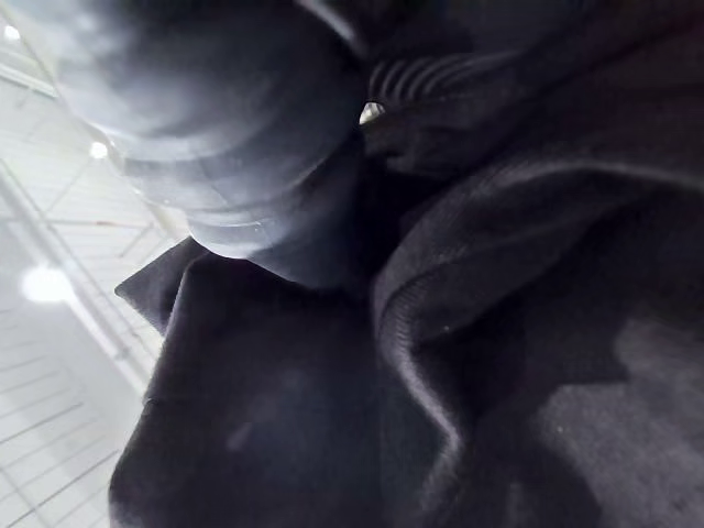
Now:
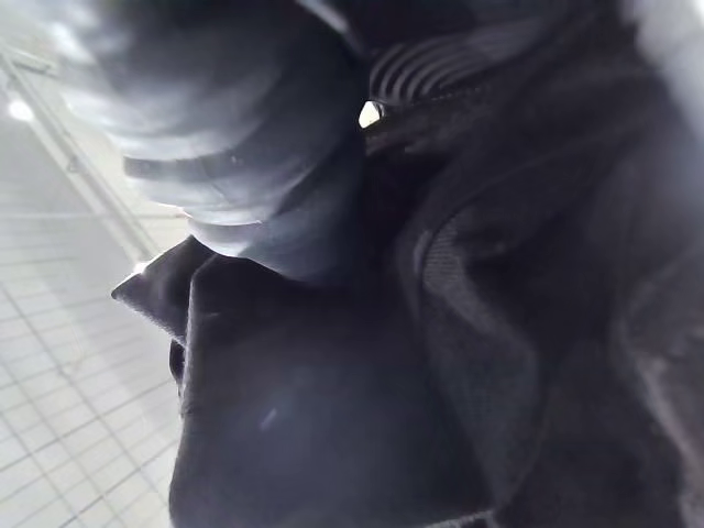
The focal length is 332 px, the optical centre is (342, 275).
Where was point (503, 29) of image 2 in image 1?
moved
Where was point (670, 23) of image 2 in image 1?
out of view
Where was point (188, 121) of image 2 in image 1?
on the gripper
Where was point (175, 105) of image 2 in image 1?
on the gripper
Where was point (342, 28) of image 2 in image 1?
on the gripper
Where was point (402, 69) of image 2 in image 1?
on the gripper
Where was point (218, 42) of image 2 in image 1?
on the gripper
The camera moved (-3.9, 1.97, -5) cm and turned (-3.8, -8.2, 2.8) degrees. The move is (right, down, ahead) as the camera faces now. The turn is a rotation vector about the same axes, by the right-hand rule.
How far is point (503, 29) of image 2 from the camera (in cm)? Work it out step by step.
In image 1: it moved, so can't triangulate
Estimated depth ≈ 6.2 cm
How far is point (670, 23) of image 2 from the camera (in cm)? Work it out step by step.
In image 1: out of view, so can't triangulate
Estimated depth ≈ 6.6 cm
